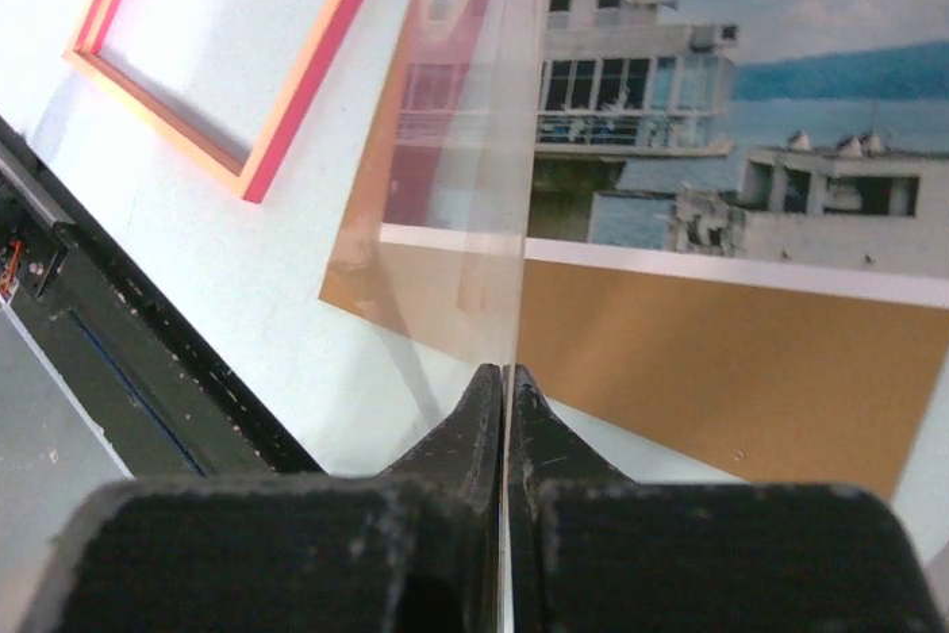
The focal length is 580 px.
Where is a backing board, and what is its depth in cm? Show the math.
Position in the image: (740, 376)
Opposite edges: (519, 356), (926, 405)
Apparent span = sqrt((926 - 519)**2 + (405 - 356)**2) = 410 px
True span ~ 23.0 cm
Depth = focal length * true span / apparent span = 580 * 23.0 / 410 = 32.5 cm
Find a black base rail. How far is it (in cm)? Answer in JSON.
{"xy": [131, 376], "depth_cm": 56.1}
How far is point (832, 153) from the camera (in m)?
0.32
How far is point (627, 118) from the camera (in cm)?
37.3
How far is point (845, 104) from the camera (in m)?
0.32
